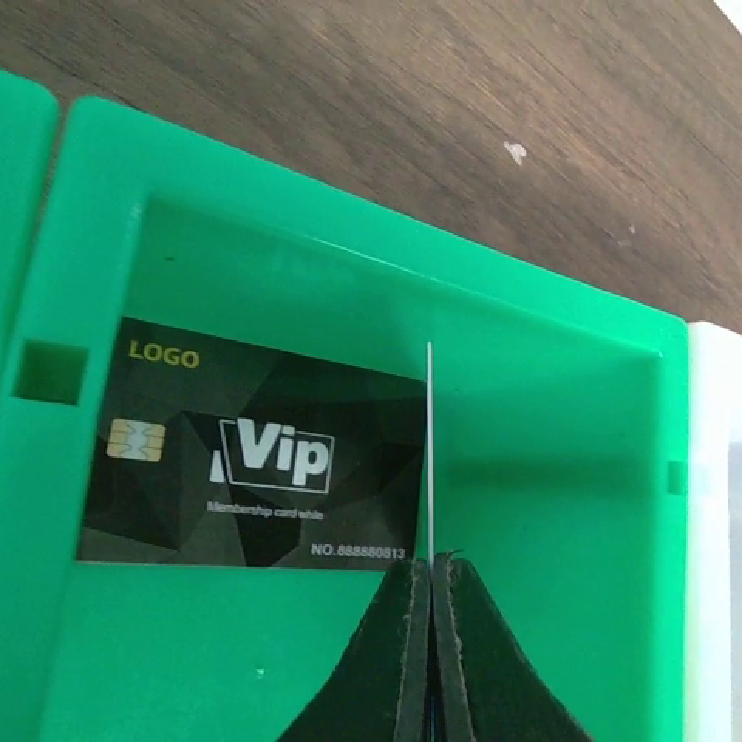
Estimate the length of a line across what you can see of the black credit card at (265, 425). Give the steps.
Physical size ~ 5.3 cm
Endpoints: (243, 564), (277, 350)
Size in pixels = sqrt((277 - 243)**2 + (564 - 350)**2) = 217 px
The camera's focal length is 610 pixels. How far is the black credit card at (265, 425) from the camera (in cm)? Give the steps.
Depth = focal length * physical size / size in pixels = 610 * 5.3 / 217 = 14.9 cm
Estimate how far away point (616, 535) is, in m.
0.126
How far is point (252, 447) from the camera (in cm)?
14.9
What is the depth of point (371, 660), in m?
0.063
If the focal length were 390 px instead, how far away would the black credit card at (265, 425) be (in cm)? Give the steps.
Depth = focal length * physical size / size in pixels = 390 * 5.3 / 217 = 9.5 cm
